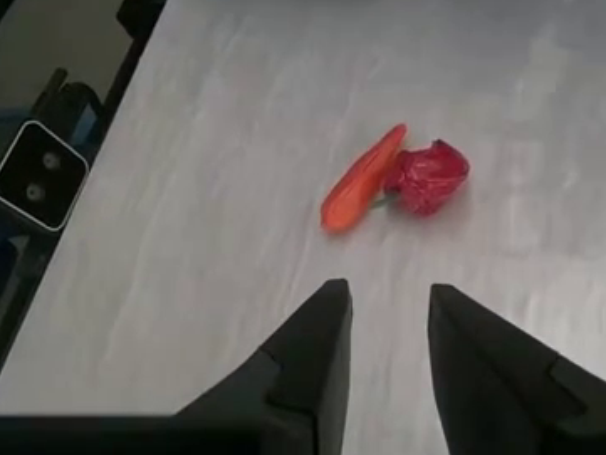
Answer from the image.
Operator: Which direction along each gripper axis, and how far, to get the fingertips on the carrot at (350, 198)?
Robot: Left 0.009 m, down 0.020 m, forward 0.118 m.
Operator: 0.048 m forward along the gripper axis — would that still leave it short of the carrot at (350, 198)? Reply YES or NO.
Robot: YES.
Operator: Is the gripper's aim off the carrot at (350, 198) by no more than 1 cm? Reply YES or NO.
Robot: NO.
